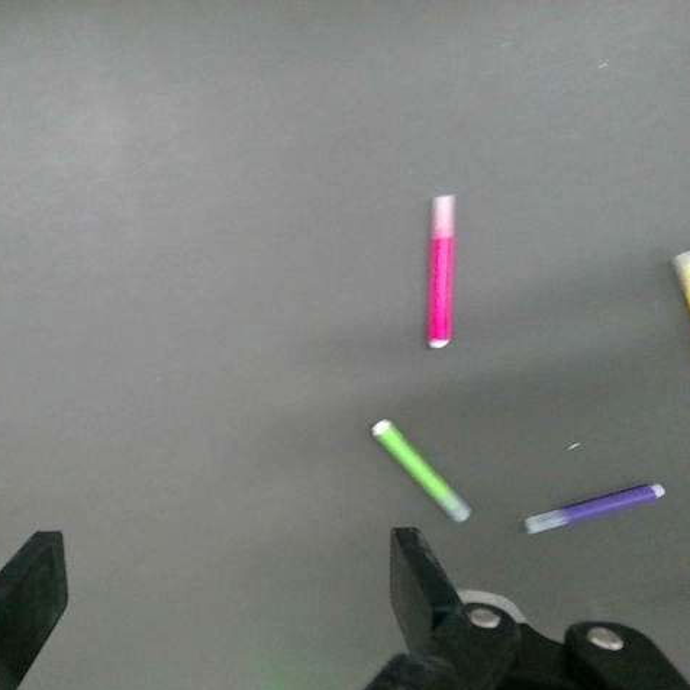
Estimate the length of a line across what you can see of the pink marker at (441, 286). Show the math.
Actual size ≈ 13.2 cm
Opposite edges: (439, 347), (445, 196)
Apparent size = √((445 - 439)² + (347 - 196)²) = 151 px
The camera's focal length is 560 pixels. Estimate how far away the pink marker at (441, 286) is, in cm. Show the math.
Distance = focal length × actual size / apparent size = 560 × 13.2 / 151 = 49.0 cm
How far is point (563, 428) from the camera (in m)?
0.538
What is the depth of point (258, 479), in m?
0.546
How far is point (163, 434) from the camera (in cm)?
53.3
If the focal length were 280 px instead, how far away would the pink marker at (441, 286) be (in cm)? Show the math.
Distance = focal length × actual size / apparent size = 280 × 13.2 / 151 = 24.5 cm
